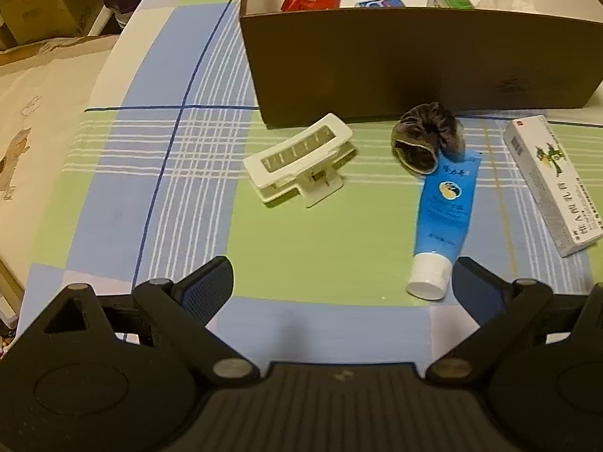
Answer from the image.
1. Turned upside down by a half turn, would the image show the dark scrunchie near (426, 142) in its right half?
no
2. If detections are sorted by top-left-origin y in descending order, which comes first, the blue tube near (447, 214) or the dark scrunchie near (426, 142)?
the blue tube
